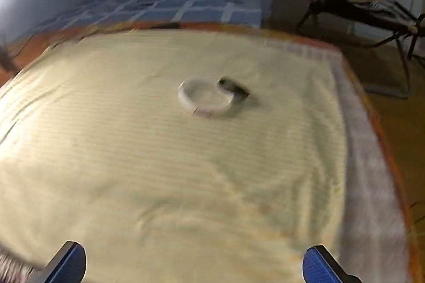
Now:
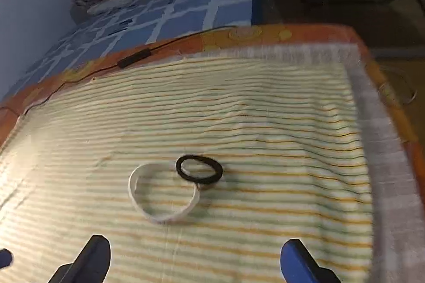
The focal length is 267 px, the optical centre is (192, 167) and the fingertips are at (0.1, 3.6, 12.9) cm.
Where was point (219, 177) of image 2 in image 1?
[246, 97]
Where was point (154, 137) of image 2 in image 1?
[194, 70]
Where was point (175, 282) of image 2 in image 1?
[215, 149]
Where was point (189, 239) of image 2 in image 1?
[225, 127]
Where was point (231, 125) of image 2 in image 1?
[251, 75]
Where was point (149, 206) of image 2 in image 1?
[195, 102]
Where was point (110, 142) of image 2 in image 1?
[154, 68]
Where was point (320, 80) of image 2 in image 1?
[313, 66]
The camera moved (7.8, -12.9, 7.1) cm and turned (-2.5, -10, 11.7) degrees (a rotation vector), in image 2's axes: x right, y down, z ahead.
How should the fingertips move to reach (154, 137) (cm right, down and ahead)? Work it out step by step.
In image 1: (194, 70)
Lens distortion: small
Corrected for the turn = (194, 70) rotated by (2.5, 10, -11.7) degrees = (220, 52)
Shift in y = 52 - 137 = -85 px
Pixels from centre = 52 - 167 = -115 px
Depth = (focal length × move down - pixels from centre × move ahead) / shift = (267 × (-12.9) - (-115) × 7.1) / (-85) = (-3444.3 - (-816.5)) / (-85) = -2627.8 / (-85) = 30.9 cm
Right of the camera = (x - centre x) × depth / focal length = (154 - 192) × 30.9 / 267 = -4.4 cm
Down from the camera = (y - centre y) × depth / focal length = (137 - 167) × 30.9 / 267 = -3.5 cm
From the fingertips = (right, down, depth) - fingertips = (-4.4, -3.5, 30.9) - (0.1, 3.6, 12.9) = (-4.5, -7.1, 18.0) cm
Would the fingertips close on that exact spot? no
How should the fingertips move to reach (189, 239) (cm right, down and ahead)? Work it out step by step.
In image 1: (225, 127)
Lens distortion: small
Corrected for the turn = (225, 127) rotated by (2.5, 10, -11.7) degrees = (263, 102)
Shift in y = 102 - 239 = -137 px
Pixels from centre = 102 - 167 = -65 px
Depth = (focal length × move down - pixels from centre × move ahead) / shift = (267 × (-12.9) - (-65) × 7.1) / (-137) = (-3444.3 - (-461.5)) / (-137) = -2982.8 / (-137) = 21.8 cm
Right of the camera ≈ -0.2 cm
Down from the camera ≈ 6.1 cm
From the fingertips = (right, down, depth) - fingertips = (-0.2, 6.1, 21.8) - (0.1, 3.6, 12.9) = (-0.3, 2.5, 8.9) cm
Would the fingertips close on that exact spot? no
